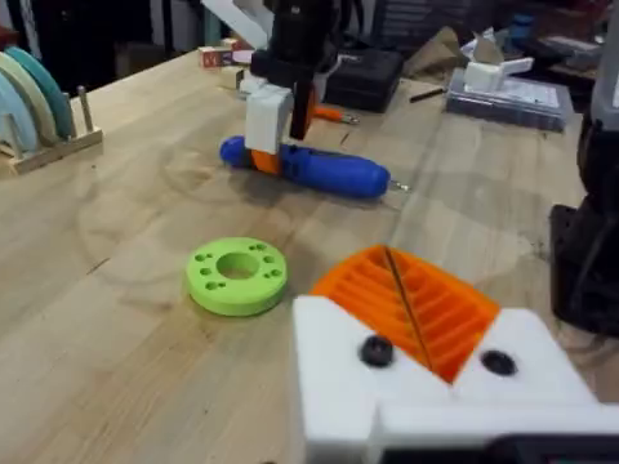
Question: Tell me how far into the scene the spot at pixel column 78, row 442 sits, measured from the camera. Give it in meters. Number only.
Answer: 0.283

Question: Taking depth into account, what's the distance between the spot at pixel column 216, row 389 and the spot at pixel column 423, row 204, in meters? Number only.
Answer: 0.342

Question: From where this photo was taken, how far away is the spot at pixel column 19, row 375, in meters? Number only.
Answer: 0.315

